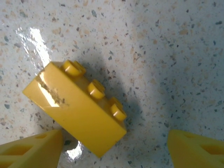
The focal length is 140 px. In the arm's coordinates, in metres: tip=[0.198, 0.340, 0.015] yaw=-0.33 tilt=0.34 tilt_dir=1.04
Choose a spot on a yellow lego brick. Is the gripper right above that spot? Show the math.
Yellow lego brick: at (77, 108)
Going straight down, the gripper lands at: (114, 132)
Offset right in the picture ≈ -0.018 m
Offset up in the picture ≈ 0.029 m
Picture right, in the arm's axes = (cos(yaw), sin(yaw)) = (cos(-0.33), sin(-0.33)) = (0.946, -0.324)
Picture up, in the arm's axes = (-sin(yaw), cos(yaw)) = (0.324, 0.946)
Move = offset right × picture right + offset up × picture up = -0.018 × (0.946, -0.324) + 0.029 × (0.324, 0.946) = (-0.008, 0.033) m
New position = tip + move = (0.198, 0.340) + (-0.008, 0.033) = (0.190, 0.373) m
Length of the move = √((-0.008)² + 0.033²) = 0.034 m
Lined up (within 0.02 m)? 0.034 ≥ 0.02, so no
